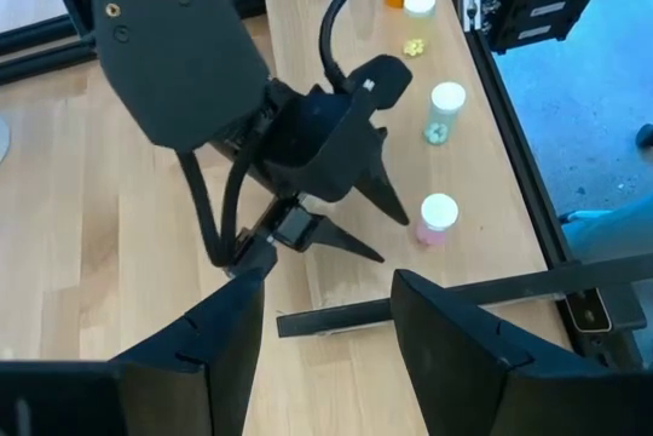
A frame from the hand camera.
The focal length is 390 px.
Dragging the white cap at (x=439, y=205) to the left in the image: toward the centre or away from the centre? Toward the centre
Reading the image from its top edge downward, does the white cap at (x=439, y=205) come before the small white bottle at (x=448, y=96)? No
If a scanner read this picture from top to bottom, which of the small white bottle at (x=448, y=96) or the white cap at (x=439, y=205) would get scanned last? The white cap
For someone standing behind the camera and looking the same way, is the small white bottle at (x=448, y=96) to their right or left? Right
If the small white bottle at (x=448, y=96) were pushed directly toward the centre of the photo, which way would it move in the image, right or left? Left
If this photo were printed as a transparency, would the white cap at (x=439, y=205) appear on the left or right when viewed face-up? Right
